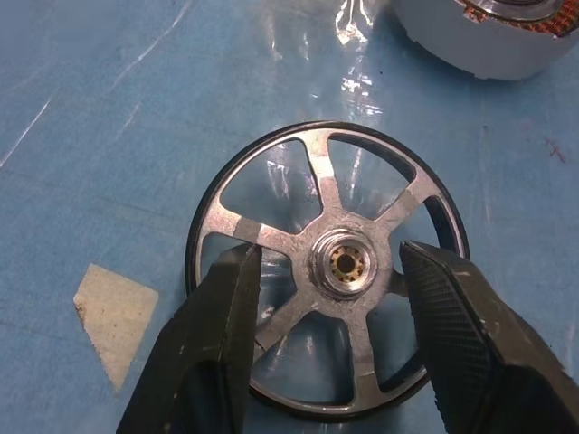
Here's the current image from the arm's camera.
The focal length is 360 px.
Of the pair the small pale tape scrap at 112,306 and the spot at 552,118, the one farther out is the spot at 552,118.
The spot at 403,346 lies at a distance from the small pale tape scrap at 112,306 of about 10 centimeters.
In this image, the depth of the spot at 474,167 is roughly 15 centimeters.
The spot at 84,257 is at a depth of 12 centimeters.
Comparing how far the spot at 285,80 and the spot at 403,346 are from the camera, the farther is the spot at 285,80.
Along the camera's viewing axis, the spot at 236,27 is 17 centimeters out.
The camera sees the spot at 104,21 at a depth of 16 centimeters.
